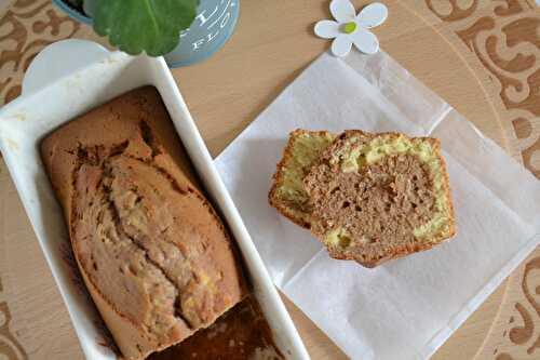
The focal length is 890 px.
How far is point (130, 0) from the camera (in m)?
0.52
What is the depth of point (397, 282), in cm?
68.7
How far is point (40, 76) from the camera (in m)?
0.67
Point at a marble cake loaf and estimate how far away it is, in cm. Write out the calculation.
Location: (140, 225)
Edges: (97, 108), (184, 337)
Span in the image = √((184 − 97)² + (337 − 108)²) = 245 px
Actual span ≈ 15.5 cm
Distance = focal length × actual span / span in the image = 890 × 15.5 / 245 = 56.3 cm
